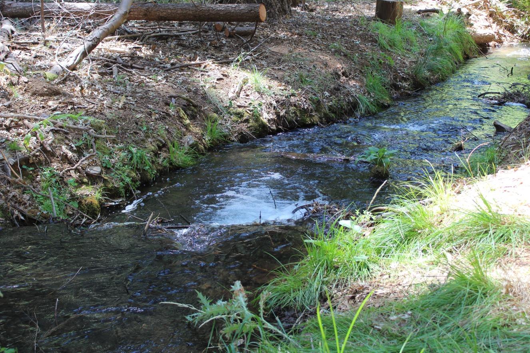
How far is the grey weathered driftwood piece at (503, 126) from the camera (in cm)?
641.8
